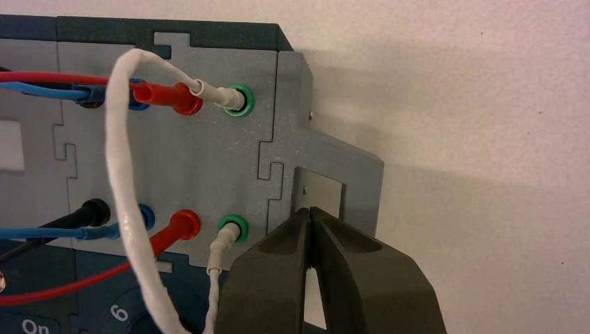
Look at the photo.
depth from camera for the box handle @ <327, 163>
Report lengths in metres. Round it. 0.13 metres
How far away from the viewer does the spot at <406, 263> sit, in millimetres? 79 millimetres
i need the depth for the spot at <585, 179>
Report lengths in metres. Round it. 0.19 metres
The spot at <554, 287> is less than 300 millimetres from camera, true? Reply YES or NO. YES
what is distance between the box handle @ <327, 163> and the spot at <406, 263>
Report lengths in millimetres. 57 millimetres
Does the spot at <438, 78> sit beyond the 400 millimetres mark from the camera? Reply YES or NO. NO
